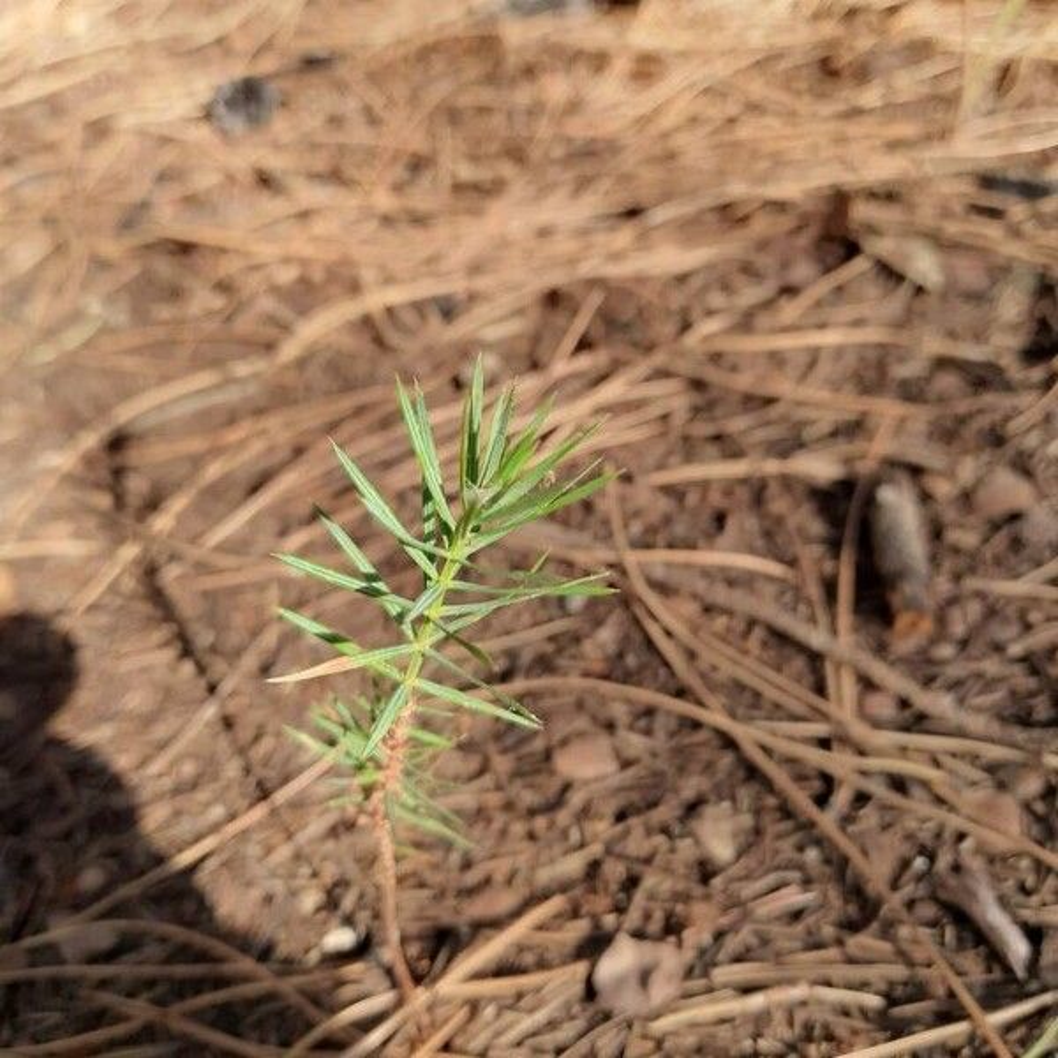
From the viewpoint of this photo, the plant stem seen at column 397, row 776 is 209 mm away.
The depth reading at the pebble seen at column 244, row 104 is 327 mm.
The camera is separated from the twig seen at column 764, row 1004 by 217 mm.
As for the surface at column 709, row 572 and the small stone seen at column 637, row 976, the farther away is the surface at column 709, row 572.
